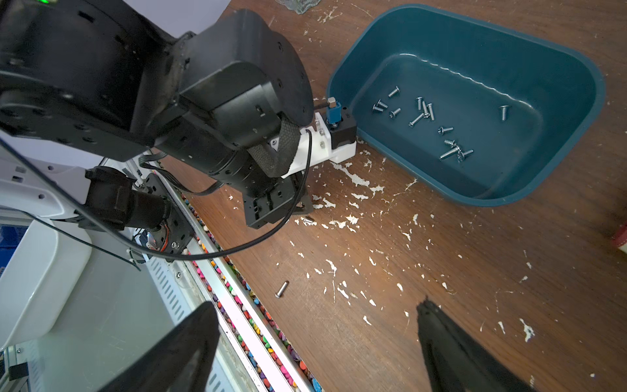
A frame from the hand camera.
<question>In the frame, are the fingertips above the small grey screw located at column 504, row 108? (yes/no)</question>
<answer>No.</answer>
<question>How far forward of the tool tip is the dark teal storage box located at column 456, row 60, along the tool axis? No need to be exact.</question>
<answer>26 cm.</answer>
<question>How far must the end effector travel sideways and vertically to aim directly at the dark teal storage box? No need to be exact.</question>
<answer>18 cm to the right, 10 cm up.</answer>
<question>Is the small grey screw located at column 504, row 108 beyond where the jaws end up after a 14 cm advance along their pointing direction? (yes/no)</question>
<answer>Yes.</answer>
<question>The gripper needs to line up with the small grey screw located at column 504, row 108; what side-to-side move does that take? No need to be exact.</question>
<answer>22 cm to the right.</answer>
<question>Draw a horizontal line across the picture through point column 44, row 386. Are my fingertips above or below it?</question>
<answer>Above.</answer>
